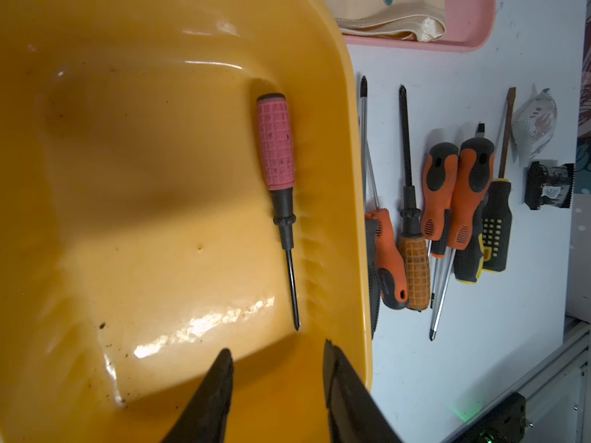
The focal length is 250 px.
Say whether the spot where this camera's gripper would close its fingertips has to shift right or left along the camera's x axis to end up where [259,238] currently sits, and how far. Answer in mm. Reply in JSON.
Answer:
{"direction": "left", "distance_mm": 19}

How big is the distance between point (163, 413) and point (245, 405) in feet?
0.177

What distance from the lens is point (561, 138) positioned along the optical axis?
35.4 cm

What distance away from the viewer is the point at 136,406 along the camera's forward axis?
153 millimetres

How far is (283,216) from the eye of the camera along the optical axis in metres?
0.168

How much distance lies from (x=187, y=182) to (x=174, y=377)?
0.397ft

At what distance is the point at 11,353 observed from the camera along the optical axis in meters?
0.089

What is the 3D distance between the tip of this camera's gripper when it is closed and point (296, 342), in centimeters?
11.1

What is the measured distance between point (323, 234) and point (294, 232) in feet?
0.102

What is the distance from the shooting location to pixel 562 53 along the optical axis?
12.90 inches

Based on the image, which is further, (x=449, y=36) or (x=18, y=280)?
(x=449, y=36)

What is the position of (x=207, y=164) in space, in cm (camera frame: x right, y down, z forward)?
(-5.7, -3.4, 15.4)

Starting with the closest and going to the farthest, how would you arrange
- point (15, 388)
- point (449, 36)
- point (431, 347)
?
point (15, 388)
point (449, 36)
point (431, 347)

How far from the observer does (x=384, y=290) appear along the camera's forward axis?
0.725 feet

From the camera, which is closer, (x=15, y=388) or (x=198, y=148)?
(x=15, y=388)

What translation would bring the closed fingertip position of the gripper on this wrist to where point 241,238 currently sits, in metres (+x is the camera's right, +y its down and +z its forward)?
(-0.031, -0.038, 0.074)

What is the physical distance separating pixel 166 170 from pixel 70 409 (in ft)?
0.403

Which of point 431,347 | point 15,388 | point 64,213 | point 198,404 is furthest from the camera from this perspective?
point 431,347

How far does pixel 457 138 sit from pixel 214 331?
28.0 cm

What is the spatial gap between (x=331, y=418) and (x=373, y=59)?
0.224m

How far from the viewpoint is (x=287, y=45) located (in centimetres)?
12.7

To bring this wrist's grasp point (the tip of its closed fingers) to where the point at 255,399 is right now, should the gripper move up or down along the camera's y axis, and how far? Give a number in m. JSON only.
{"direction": "down", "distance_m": 0.070}

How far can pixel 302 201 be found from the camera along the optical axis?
17.0 centimetres

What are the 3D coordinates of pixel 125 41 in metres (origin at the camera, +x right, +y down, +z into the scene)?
(-0.088, -0.087, 0.120)

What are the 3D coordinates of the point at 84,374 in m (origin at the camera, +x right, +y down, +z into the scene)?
(-0.116, 0.079, 0.129)

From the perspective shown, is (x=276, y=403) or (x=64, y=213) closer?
(x=64, y=213)

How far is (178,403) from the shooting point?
165mm
